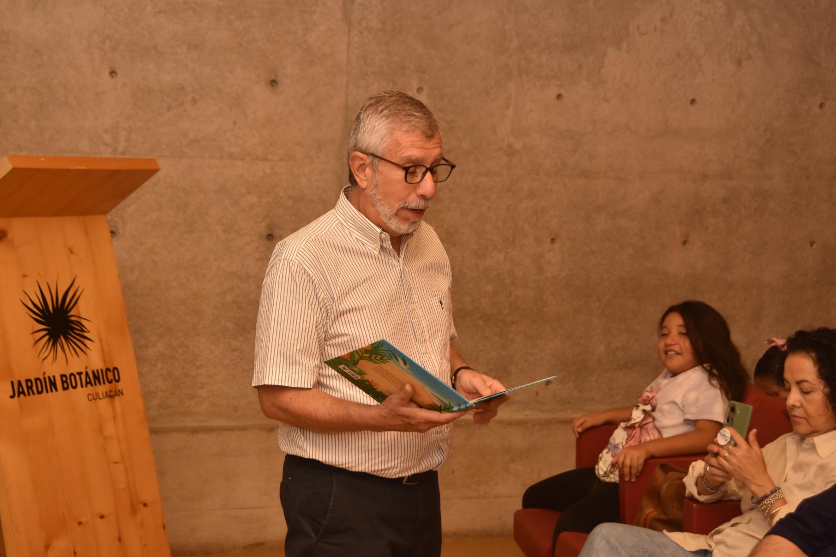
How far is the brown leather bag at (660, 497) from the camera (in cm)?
271.3
